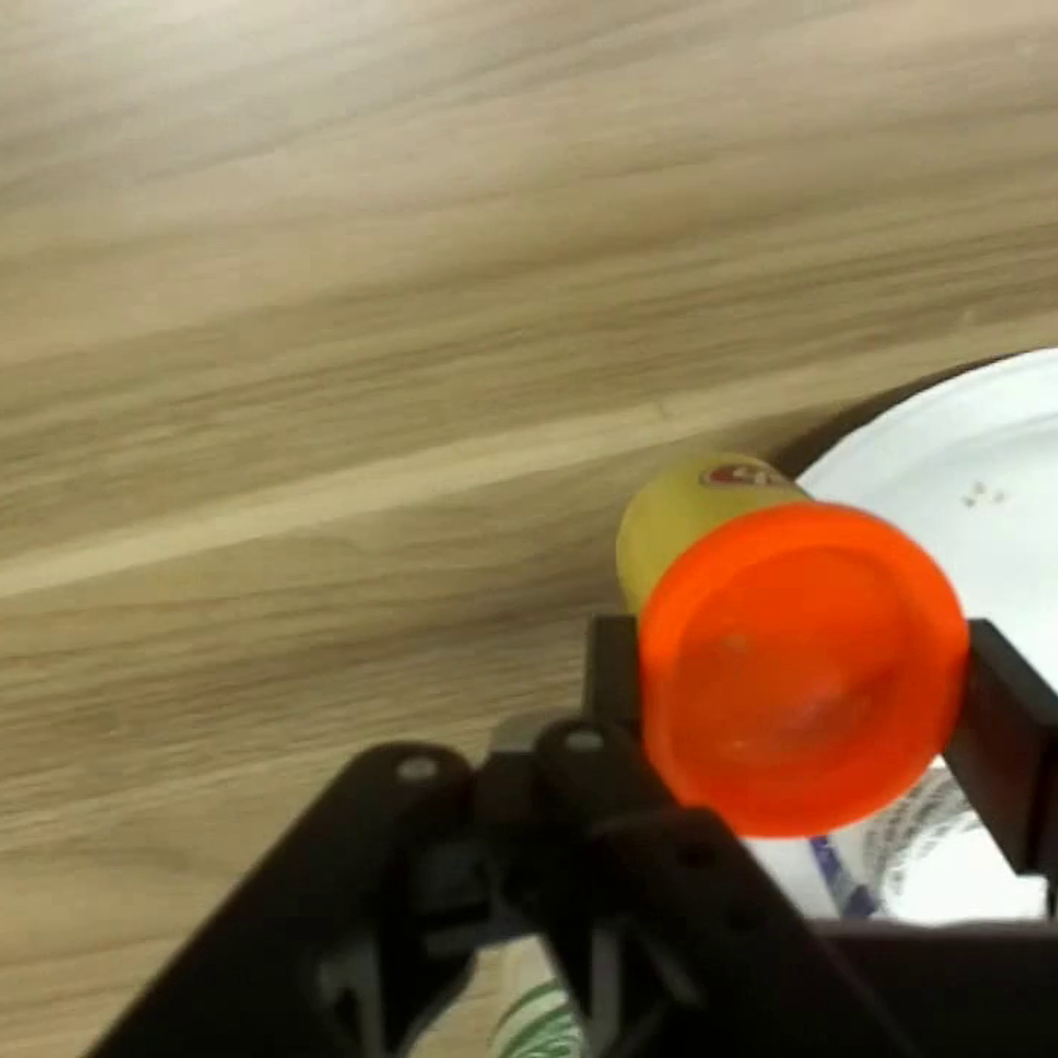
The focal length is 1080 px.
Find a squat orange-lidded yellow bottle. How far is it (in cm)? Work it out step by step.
Location: (805, 689)
Edges: (640, 666), (963, 615)
Span in pixels = sqrt((963 - 640)^2 + (666 - 615)^2) = 327 px
Actual span ≈ 4.7 cm
Distance from the camera = focal length * actual span / span in pixels = 1080 * 4.7 / 327 = 15.5 cm
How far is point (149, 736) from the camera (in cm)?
29.0
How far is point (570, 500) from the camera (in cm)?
27.1
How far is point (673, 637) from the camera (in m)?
0.147
